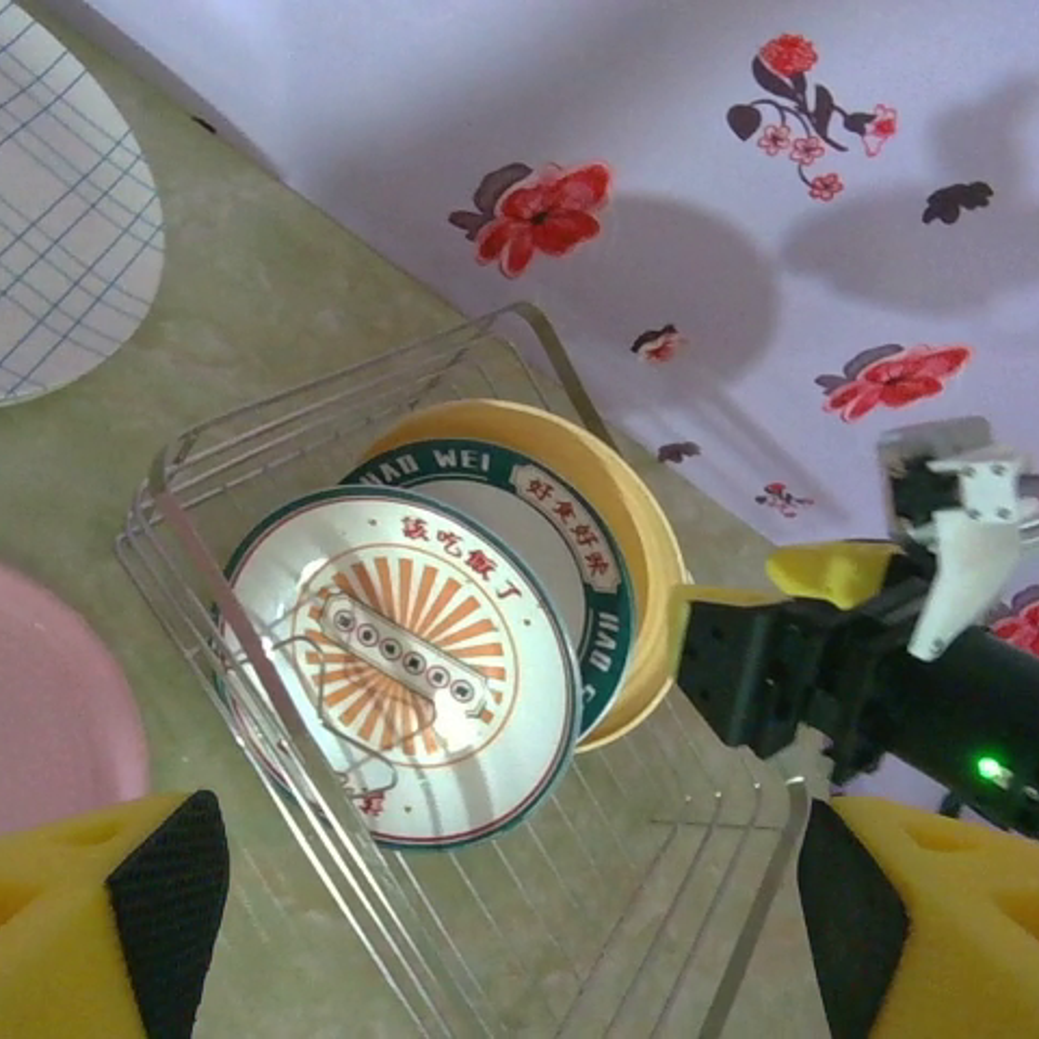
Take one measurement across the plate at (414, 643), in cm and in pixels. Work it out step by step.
Real span ≈ 17.1 cm
Opposite edges: (327, 491), (519, 818)
Apparent span = √((519 − 327)² + (818 − 491)²) = 379 px
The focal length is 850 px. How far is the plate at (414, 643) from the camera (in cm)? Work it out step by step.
Distance from the camera = focal length × real span ÷ apparent span = 850 × 17.1 ÷ 379 = 38.4 cm
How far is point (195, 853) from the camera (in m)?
0.087
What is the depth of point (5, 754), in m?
0.357
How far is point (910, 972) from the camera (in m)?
0.070
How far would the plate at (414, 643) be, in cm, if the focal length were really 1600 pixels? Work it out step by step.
Distance from the camera = focal length × real span ÷ apparent span = 1600 × 17.1 ÷ 379 = 72.2 cm
